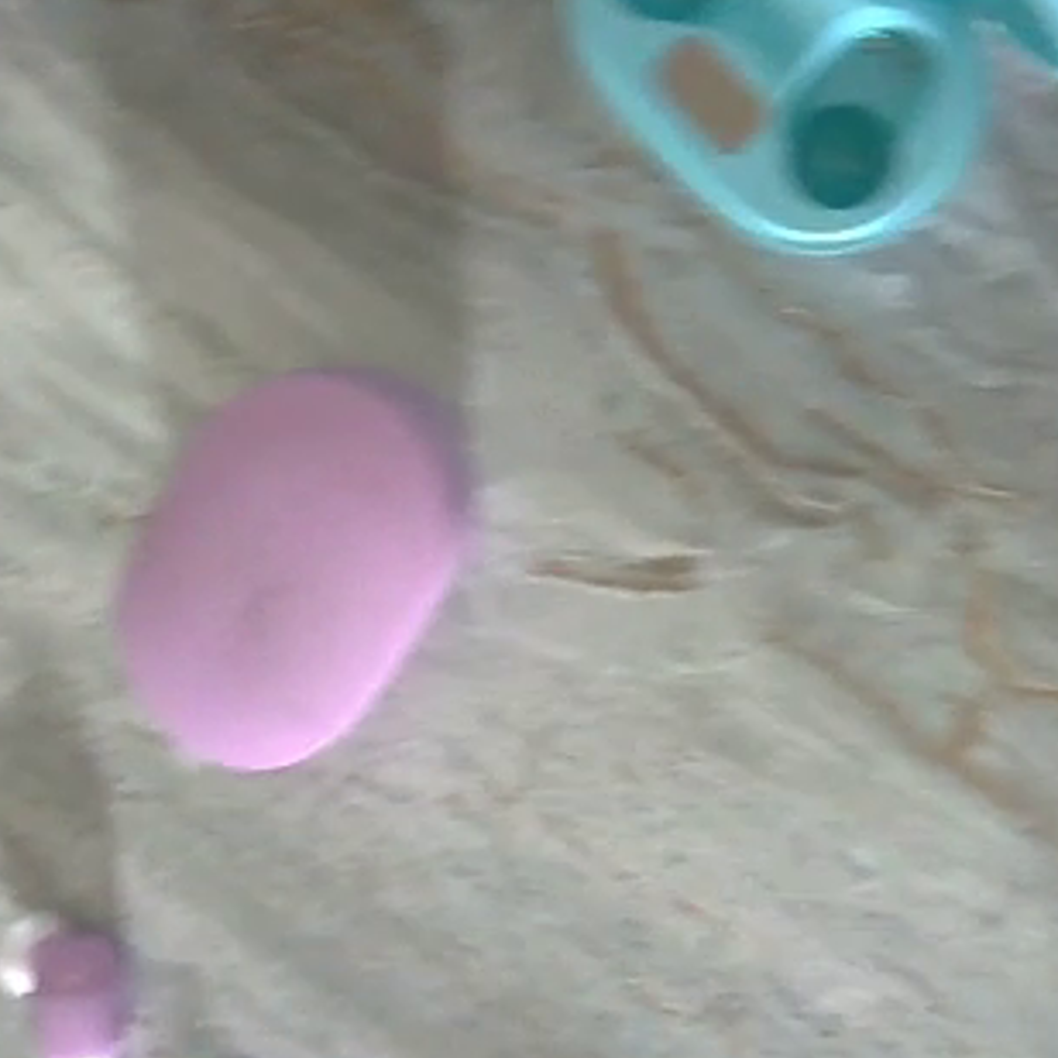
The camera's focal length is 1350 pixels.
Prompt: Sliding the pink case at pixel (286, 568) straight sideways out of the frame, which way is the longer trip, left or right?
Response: right

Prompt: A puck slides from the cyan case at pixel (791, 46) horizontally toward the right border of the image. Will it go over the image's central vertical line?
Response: no

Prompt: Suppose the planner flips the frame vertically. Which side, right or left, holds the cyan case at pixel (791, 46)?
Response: right

